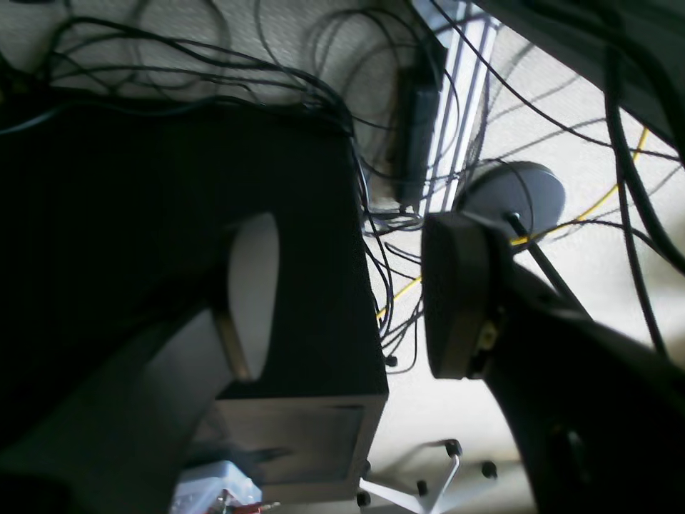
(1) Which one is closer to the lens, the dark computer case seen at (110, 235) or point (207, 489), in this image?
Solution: point (207, 489)
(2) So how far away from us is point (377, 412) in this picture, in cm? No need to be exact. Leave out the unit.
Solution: 27
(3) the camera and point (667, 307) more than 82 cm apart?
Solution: yes
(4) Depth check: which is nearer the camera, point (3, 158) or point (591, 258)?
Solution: point (3, 158)
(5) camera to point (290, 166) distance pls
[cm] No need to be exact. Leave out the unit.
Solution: 48
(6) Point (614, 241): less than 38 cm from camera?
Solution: no
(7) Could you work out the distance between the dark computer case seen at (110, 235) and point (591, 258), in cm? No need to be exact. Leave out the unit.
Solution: 97
